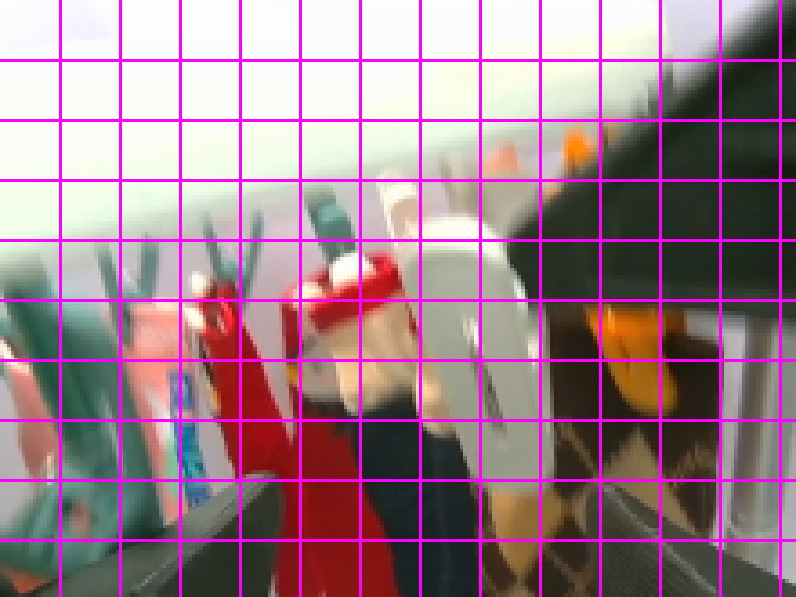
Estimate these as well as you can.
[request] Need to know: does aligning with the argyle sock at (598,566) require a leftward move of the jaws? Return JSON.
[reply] {"answer": false}
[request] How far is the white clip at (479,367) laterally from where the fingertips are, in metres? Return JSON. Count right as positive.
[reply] {"right_m": 0.009}
